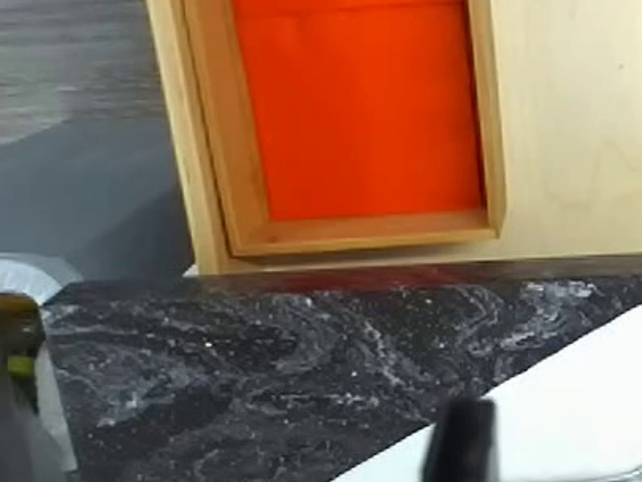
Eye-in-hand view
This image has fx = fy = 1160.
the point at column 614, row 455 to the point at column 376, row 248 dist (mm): 186
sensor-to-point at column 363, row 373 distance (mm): 594
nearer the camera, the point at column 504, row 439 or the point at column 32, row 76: point at column 504, row 439
